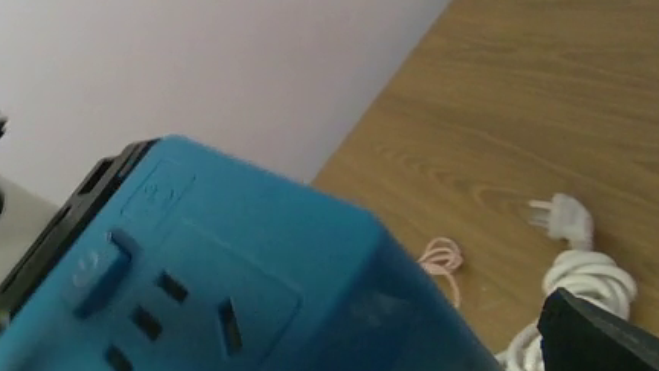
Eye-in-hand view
(1) At a 10 mm opening, is the plug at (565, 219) narrow enough for the gripper fingers? Yes or no?
Solution: No.
(2) is the plug left or right of the blue power strip in this picture?
Solution: Right.
(3) Does the plug lie farther from the camera than the blue power strip, or closer to it?
Solution: Farther.
